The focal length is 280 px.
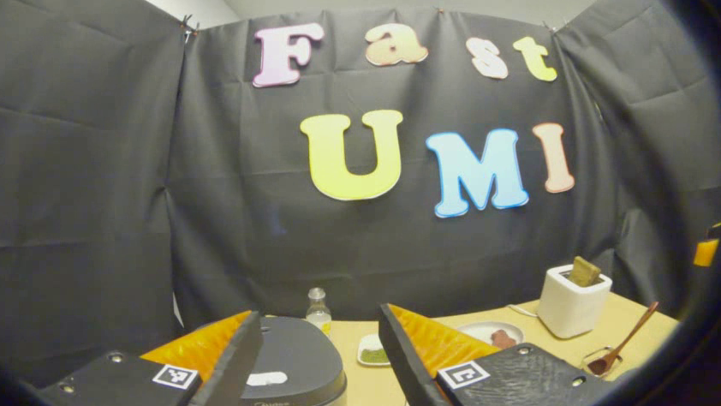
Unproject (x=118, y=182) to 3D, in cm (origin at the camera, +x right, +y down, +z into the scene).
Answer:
(-79.8, -4.8, 64.6)

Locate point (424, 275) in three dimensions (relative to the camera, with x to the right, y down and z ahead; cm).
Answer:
(22.0, 28.0, 88.4)

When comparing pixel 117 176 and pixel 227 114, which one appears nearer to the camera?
pixel 117 176

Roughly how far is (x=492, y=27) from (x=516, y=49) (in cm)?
16.5

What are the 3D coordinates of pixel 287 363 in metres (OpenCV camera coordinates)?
(-0.091, 0.265, 0.319)

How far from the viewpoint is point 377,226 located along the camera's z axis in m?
0.892

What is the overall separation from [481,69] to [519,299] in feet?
3.350

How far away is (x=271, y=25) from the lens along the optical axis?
968mm

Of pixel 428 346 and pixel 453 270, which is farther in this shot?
pixel 453 270

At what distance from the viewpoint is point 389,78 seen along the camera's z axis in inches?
36.47

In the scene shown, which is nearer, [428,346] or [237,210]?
[428,346]

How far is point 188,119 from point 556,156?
150.6 centimetres

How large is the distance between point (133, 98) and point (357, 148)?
0.885 metres

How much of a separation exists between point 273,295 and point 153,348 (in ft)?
1.783

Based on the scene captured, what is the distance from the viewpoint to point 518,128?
89.5 cm

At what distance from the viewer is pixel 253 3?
2.026 metres

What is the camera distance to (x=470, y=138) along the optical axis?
2.950ft

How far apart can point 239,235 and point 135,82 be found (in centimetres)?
80.1

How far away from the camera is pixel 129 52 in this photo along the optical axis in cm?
61.4

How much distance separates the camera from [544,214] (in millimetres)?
866

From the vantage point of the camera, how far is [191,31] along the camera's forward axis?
0.947 m

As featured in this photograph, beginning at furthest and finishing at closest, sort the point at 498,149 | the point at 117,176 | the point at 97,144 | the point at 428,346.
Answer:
the point at 498,149, the point at 117,176, the point at 97,144, the point at 428,346

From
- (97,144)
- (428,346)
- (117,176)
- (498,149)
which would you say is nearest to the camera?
(428,346)
